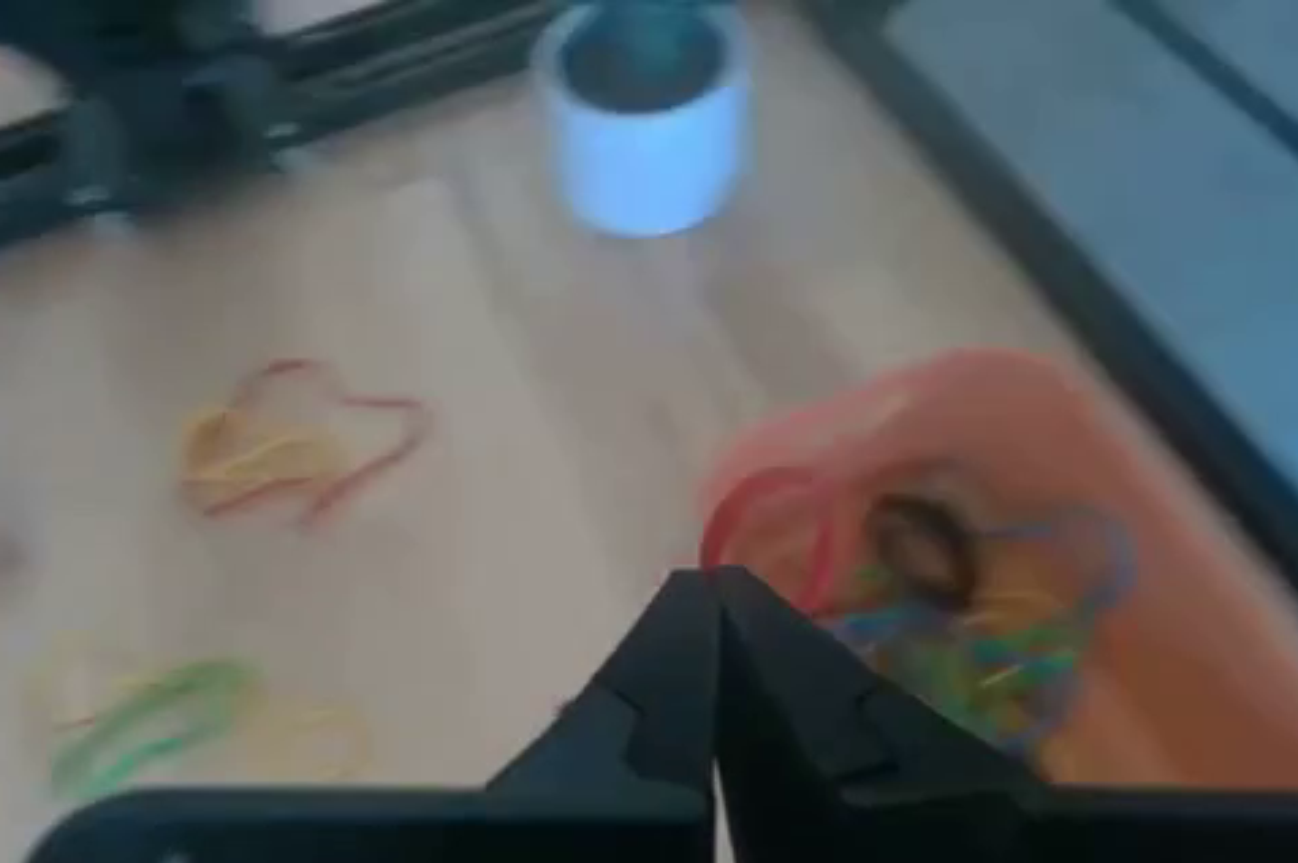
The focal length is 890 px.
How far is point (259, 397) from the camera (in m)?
0.426
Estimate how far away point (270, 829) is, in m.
0.034
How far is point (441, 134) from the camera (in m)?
0.505
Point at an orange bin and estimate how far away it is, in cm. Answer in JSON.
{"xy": [1160, 603], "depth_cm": 29.9}
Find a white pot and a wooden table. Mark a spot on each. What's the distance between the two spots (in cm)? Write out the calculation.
White pot: pixel (644, 150), depth ≈ 40.3 cm
Wooden table: pixel (452, 381), depth ≈ 42.3 cm
Difference across the image ≈ 13.8 cm
Depth difference = 42.3 - 40.3 = 2.0 cm
Distance = √(difference across the image² + depth difference²) = √(13.8² + 2.0²) = 13.9 cm
